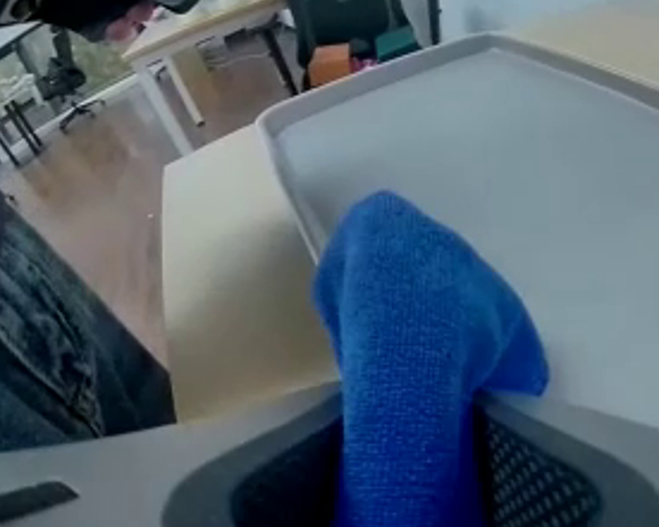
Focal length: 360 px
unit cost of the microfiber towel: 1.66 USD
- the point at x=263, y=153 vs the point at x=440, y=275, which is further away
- the point at x=263, y=153
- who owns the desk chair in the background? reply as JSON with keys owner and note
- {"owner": null, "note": "can't tell ownership from the photo"}
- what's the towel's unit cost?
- 1.66 USD
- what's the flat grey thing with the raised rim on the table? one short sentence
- It's a tray.
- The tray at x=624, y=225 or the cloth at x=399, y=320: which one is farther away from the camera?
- the tray
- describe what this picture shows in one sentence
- A wrist or gripper camera view of a blue cloth held over a grey tray on a light table, with an office-like room and someone's dark jeans at the left.
